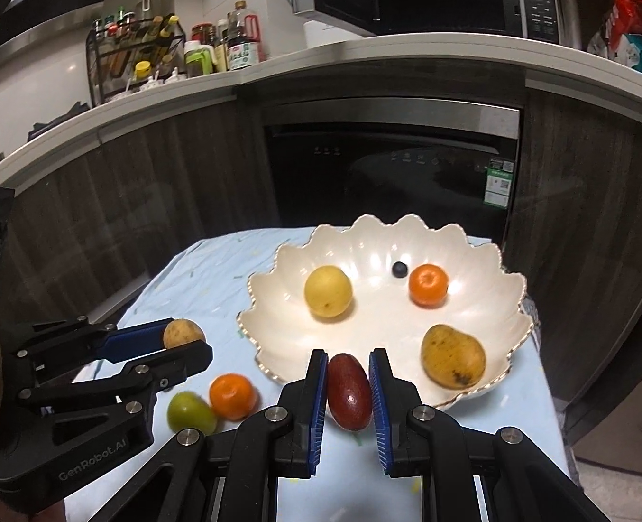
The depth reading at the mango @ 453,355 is 0.211 meters.
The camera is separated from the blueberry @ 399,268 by 0.369 meters.
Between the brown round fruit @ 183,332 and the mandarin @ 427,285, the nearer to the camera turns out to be the brown round fruit.
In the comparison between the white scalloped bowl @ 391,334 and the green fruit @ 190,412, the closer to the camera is the green fruit.
